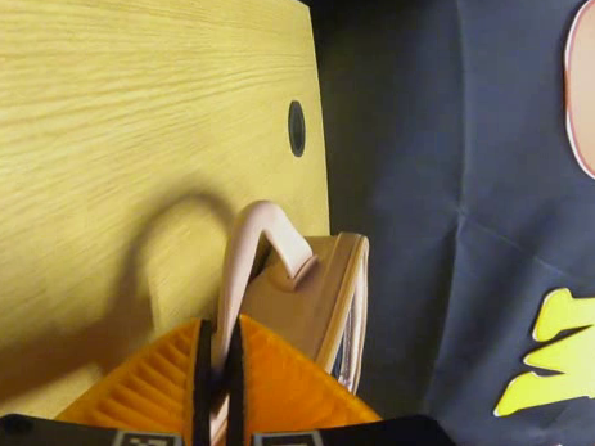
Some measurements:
Can you measure the surface at (419, 175) to the surface at (327, 229)?
Estimated: 0.145 m.
Need the farther of the surface at (419, 175) and the surface at (130, 378) from the camera.
That's the surface at (419, 175).
Quick one: depth of the surface at (572, 129)?
Somewhere near 0.430 m.
In this image, which is closer: the surface at (382, 432) or the surface at (554, 202)?
Looks like the surface at (382, 432).
